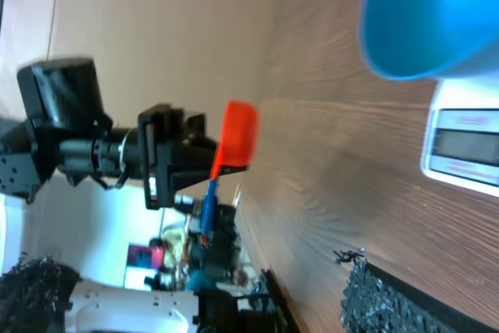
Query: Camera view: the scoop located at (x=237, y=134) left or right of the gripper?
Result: Right.
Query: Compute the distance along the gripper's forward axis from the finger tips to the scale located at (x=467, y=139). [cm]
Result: About 15.2 cm.
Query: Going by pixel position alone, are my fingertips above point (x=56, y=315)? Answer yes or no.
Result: Yes.
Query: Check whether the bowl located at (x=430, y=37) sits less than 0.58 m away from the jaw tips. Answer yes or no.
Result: Yes.
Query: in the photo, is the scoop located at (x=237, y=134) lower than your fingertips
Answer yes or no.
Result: No.
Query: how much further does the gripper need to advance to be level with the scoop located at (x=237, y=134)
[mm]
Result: About 199 mm.
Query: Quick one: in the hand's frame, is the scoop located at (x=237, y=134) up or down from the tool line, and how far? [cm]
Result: Down 2.1 cm.
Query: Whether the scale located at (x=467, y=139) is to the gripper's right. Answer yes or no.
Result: Yes.
